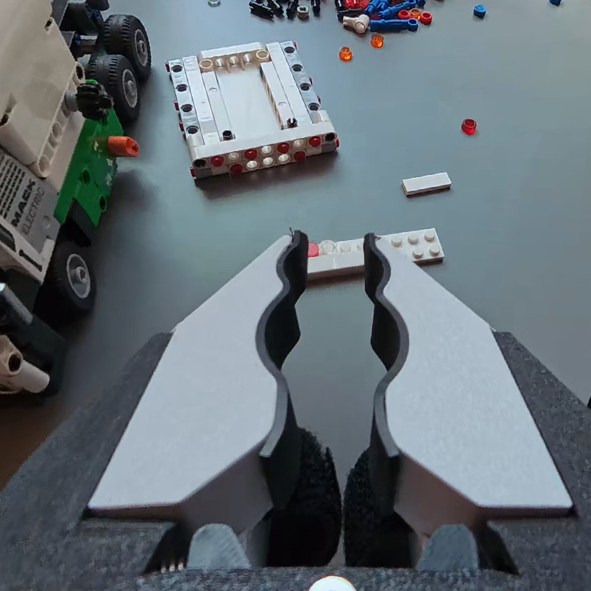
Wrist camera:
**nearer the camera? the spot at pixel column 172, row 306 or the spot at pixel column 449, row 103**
the spot at pixel column 172, row 306

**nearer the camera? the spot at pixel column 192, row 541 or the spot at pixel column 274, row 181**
the spot at pixel column 192, row 541

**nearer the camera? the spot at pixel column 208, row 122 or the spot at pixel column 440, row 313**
the spot at pixel column 440, row 313

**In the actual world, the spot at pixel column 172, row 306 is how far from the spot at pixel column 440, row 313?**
131 mm

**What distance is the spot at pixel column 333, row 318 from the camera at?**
194 mm

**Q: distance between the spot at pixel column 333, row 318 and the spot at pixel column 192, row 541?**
136 mm

